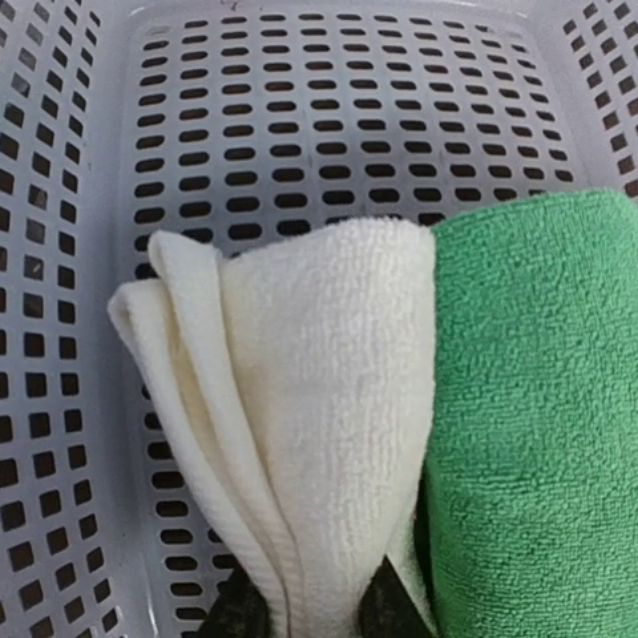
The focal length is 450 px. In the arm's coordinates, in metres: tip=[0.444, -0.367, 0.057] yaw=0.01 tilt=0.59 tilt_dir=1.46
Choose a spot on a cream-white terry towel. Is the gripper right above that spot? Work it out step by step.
Cream-white terry towel: at (285, 355)
Going straight down, the gripper lands at: (313, 564)
Gap right in the image ≈ -0.007 m
Gap up in the image ≈ 0.046 m
Image right, in the arm's axes = (cos(yaw), sin(yaw)) = (cos(0.01), sin(0.01)) = (1.000, 0.010)
Image up, in the arm's axes = (-sin(yaw), cos(yaw)) = (-0.010, 1.000)
Move = gap right × image right + gap up × image up = -0.007 × (1.000, 0.010) + 0.046 × (-0.010, 1.000) = (-0.007, 0.046) m
Target = tip + move = (0.444, -0.367) + (-0.007, 0.046) = (0.437, -0.321) m
Length of the move = √((-0.007)² + 0.046²) = 0.047 m
Lined up (within 0.02 m)? 0.047 ≥ 0.02, so no
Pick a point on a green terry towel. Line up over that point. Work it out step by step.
Green terry towel: at (556, 465)
Going straight down, the gripper lands at: (313, 564)
Gap right in the image ≈ 0.046 m
Gap up in the image ≈ 0.024 m
Image right, in the arm's axes = (cos(yaw), sin(yaw)) = (cos(0.01), sin(0.01)) = (1.000, 0.010)
Image up, in the arm's axes = (-sin(yaw), cos(yaw)) = (-0.010, 1.000)
Move = gap right × image right + gap up × image up = 0.046 × (1.000, 0.010) + 0.024 × (-0.010, 1.000) = (0.046, 0.024) m
Target = tip + move = (0.444, -0.367) + (0.046, 0.024) = (0.490, -0.343) m
Length of the move = √(0.046² + 0.024²) = 0.052 m
Lined up already (within 0.02 m)? 0.052 ≥ 0.02, so no
